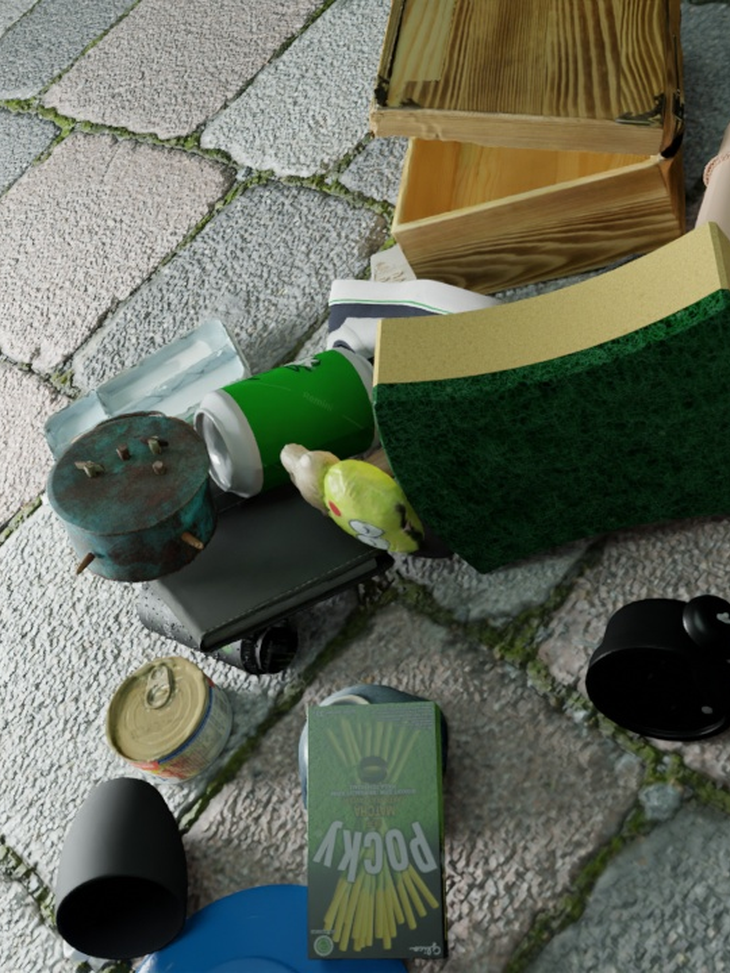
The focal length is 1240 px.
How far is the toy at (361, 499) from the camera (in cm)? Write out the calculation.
Endpoints: (286, 445), (419, 550)
Physical span ≈ 12.0 cm
Span in pixels = √((419 - 286)² + (550 - 445)²) = 169 px
Distance from the camera = focal length × physical span / span in pixels = 1240 × 12.0 / 169 = 88.0 cm
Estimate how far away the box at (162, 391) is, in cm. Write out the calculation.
Endpoints: (54, 457), (236, 346)
Physical span ≈ 19.3 cm
Span in pixels = √((236 - 54)² + (457 - 346)²) = 213 px
Distance from the camera = focal length × physical span / span in pixels = 1240 × 19.3 / 213 = 112.4 cm
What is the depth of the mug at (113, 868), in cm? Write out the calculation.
Endpoints: (122, 776), (122, 959)
Physical span ≈ 12.3 cm
Span in pixels = 959 - 776 = 183 px
Distance from the camera = focal length × physical span / span in pixels = 1240 × 12.3 / 183 = 83.3 cm
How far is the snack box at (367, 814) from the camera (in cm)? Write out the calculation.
Endpoints: (372, 704), (377, 959)
Physical span ≈ 15.4 cm
Span in pixels = √((377 - 372)² + (959 - 704)²) = 255 px
Distance from the camera = focal length × physical span / span in pixels = 1240 × 15.4 / 255 = 74.9 cm
